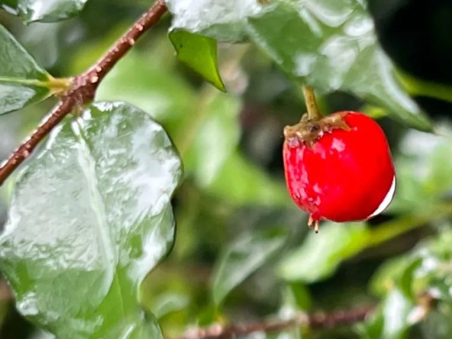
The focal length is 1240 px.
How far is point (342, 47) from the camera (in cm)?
10.8
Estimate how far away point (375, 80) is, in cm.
10.6
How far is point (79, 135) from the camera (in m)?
0.14
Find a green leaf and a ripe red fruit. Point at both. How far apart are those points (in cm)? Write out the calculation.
Green leaf: pixel (265, 2), depth ≈ 11.3 cm
Ripe red fruit: pixel (338, 167), depth ≈ 13.2 cm
Offset in the image plane ≈ 1.6 cm
Depth offset = 13.2 − 11.3 = 1.9 cm
Straight-line distance = √(offset in the image plane² + depth offset²) = √(1.6² + 1.9²) = 2.5 cm
